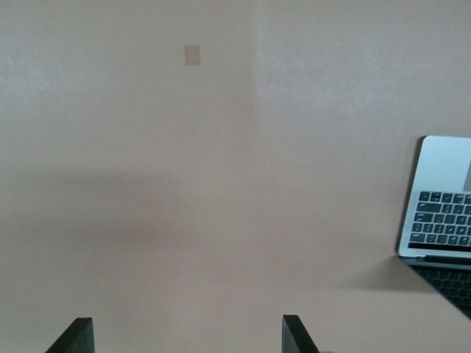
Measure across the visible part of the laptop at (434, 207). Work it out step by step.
Real size ~ 23.8 cm
Edges: (434, 136), (434, 287)
Size in the image = 287 - 136 = 151 px
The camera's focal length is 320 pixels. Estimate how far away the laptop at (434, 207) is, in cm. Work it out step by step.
Distance = focal length * real size / size in the image = 320 * 23.8 / 151 = 50.4 cm
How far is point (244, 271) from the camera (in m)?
0.585
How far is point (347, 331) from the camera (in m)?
0.606
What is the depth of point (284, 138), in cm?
52.4
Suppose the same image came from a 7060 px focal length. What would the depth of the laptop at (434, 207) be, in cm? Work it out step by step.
Distance = focal length * real size / size in the image = 7060 * 23.8 / 151 = 1112.8 cm
